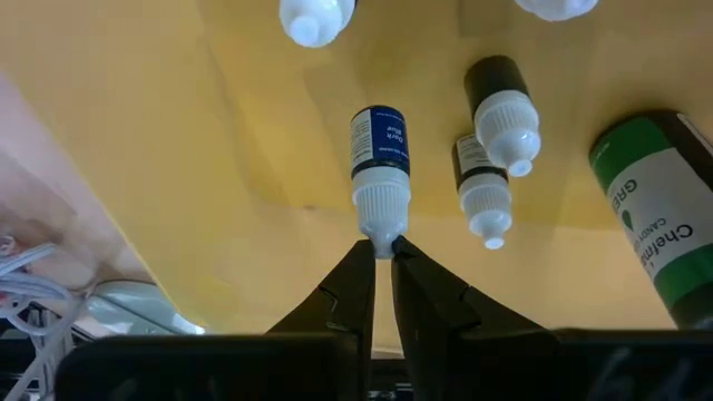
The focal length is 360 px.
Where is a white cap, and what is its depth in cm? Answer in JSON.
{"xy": [382, 188], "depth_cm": 10.4}
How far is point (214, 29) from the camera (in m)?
0.127
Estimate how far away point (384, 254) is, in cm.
10.2
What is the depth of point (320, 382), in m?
0.036
